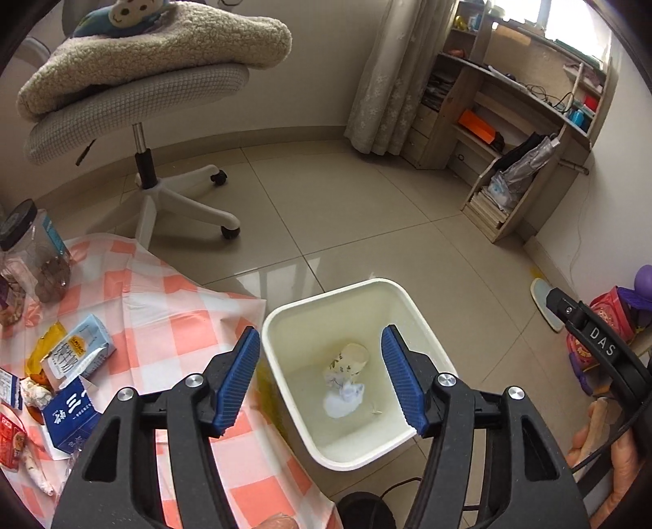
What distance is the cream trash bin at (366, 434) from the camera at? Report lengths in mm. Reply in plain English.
The distance from the camera to the cream trash bin at (366, 434) is 441 mm.
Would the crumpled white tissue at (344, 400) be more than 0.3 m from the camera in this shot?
yes
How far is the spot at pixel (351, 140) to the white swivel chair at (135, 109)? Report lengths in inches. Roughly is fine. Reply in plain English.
The spot at pixel (351, 140) and the white swivel chair at (135, 109) sit about 44 in from each other.
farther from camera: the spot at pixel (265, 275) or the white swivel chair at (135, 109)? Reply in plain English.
Between the spot at pixel (265, 275) and the white swivel chair at (135, 109), the object deeper in the scene is the spot at pixel (265, 275).
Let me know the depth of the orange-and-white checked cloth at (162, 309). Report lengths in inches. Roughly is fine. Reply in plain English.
The orange-and-white checked cloth at (162, 309) sits 11 in from the camera.
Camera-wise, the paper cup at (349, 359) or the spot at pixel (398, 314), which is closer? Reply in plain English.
Of the paper cup at (349, 359) and the spot at pixel (398, 314), the one in front from the camera's view is the spot at pixel (398, 314).
